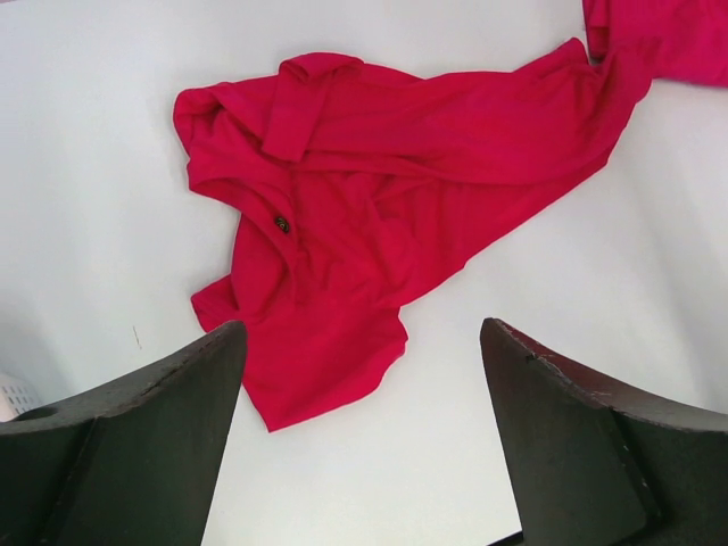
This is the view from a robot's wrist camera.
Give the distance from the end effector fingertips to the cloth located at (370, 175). 34.7 cm
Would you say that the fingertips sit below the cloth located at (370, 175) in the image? yes
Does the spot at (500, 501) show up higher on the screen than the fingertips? no
